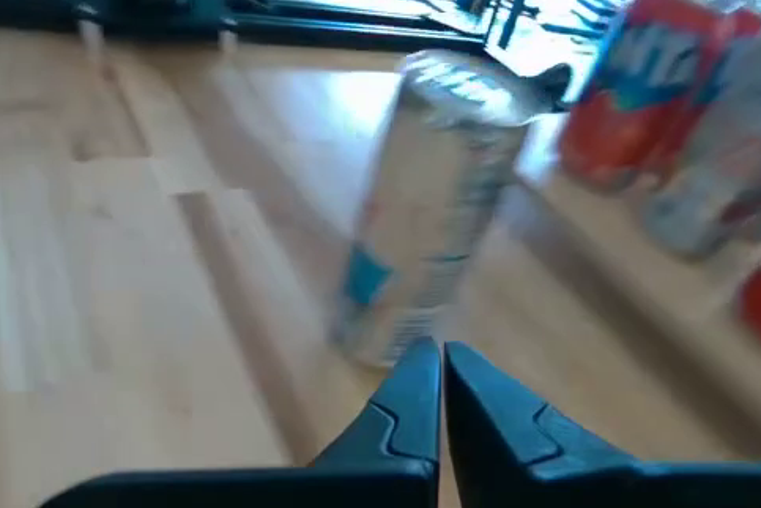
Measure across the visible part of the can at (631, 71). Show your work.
Real span ≈ 6.0 cm
Edge pixels: (600, 52), (684, 105)
Apparent span = √((684 - 600)² + (105 - 52)²) = 99 px
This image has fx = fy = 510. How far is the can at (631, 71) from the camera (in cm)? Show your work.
Depth = focal length · real span / apparent span = 510 · 6.0 / 99 = 30.9 cm
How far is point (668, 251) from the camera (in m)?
0.319
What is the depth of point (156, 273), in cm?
25.5
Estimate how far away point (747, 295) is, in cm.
27.9
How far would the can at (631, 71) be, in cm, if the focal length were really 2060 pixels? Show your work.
Depth = focal length · real span / apparent span = 2060 · 6.0 / 99 = 124.8 cm
